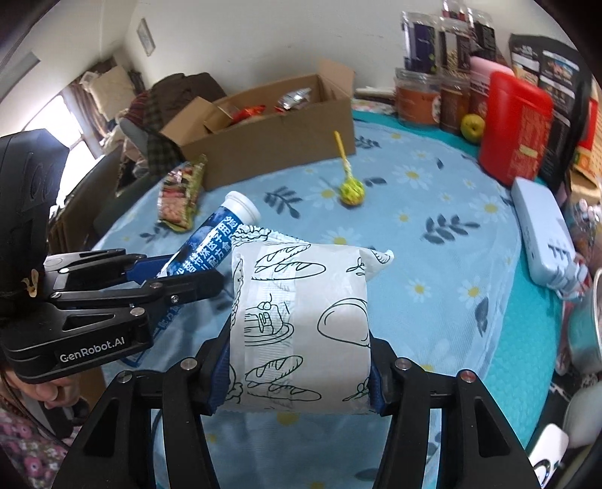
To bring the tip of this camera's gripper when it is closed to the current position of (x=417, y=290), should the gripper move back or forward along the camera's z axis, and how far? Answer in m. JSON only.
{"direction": "forward", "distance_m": 0.032}

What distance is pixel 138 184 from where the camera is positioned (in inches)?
33.46

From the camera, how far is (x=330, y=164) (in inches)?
11.47

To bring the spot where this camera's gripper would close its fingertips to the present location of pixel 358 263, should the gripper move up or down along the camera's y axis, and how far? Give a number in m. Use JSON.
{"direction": "up", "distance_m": 0.034}

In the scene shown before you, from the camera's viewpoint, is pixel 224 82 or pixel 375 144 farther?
pixel 224 82

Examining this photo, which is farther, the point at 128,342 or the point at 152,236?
the point at 152,236

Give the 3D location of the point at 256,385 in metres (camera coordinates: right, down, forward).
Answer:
(-0.016, 0.049, 0.078)

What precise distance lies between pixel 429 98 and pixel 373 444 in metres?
0.453

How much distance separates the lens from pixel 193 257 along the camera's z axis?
0.442 ft

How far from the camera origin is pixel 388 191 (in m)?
0.234

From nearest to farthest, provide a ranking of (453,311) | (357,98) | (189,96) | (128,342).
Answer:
(128,342) < (453,311) < (357,98) < (189,96)

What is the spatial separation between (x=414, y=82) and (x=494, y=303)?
13.98 inches

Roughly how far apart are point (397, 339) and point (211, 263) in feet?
0.443

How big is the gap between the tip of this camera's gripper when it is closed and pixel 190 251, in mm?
80

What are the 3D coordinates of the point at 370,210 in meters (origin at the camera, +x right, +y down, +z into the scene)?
(0.074, -0.048, 0.224)

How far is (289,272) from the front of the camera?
0.301 ft

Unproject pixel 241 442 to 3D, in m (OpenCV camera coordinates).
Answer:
(-0.038, 0.128, 0.119)

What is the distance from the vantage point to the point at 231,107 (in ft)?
1.331

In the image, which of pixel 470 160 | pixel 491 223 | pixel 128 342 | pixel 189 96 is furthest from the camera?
pixel 189 96

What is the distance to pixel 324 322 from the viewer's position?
0.080m

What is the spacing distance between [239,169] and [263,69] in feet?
2.489

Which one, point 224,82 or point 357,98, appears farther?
point 224,82

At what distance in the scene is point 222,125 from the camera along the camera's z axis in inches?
13.78

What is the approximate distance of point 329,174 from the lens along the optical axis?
27.7cm

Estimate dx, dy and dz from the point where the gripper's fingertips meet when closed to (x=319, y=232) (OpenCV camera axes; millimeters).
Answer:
(20, -60, 92)

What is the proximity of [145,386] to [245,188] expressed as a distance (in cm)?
27.8

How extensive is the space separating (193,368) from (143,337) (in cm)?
2.7
